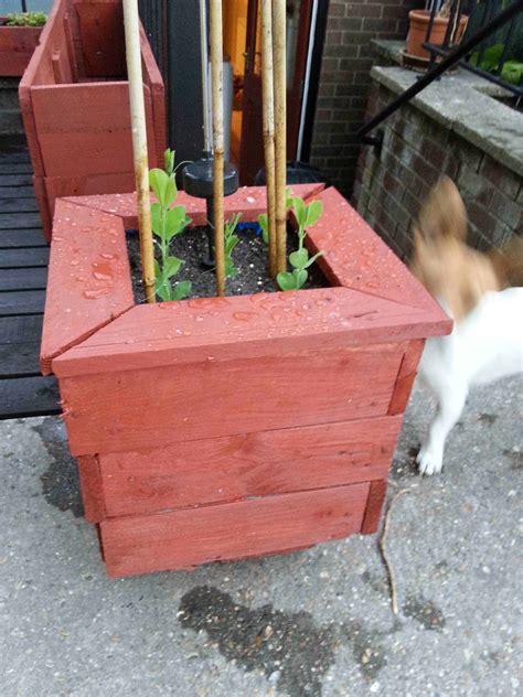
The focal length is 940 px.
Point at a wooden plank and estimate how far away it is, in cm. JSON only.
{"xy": [226, 396], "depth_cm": 97.6}
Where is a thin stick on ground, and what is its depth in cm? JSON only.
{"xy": [386, 553], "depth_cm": 125.7}
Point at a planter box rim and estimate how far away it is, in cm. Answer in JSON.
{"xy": [230, 320], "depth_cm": 95.2}
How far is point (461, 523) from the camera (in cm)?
131.3
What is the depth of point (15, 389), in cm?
144.0
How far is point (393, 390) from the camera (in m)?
1.03
